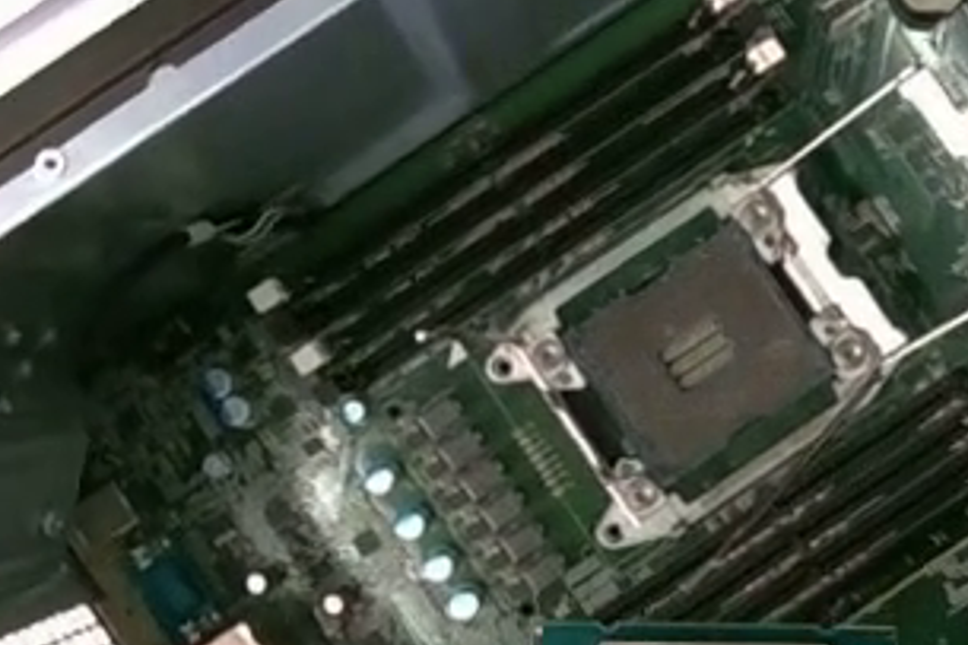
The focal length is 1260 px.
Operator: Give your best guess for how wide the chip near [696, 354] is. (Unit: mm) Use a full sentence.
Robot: The real-world width of the chip near [696, 354] is close to 59mm.
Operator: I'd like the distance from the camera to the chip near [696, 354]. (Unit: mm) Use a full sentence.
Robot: The z-distance from the camera to the chip near [696, 354] is 351mm.
